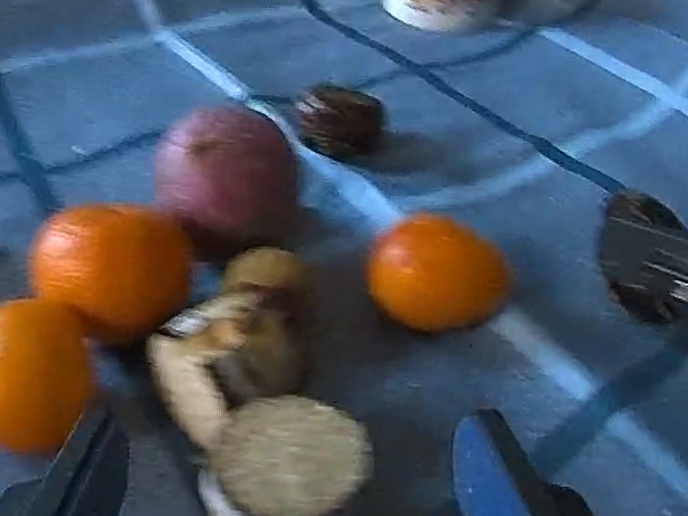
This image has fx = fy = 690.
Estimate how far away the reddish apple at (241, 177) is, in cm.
21.3
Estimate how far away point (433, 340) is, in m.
0.203
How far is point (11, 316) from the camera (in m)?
0.164
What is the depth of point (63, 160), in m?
0.283
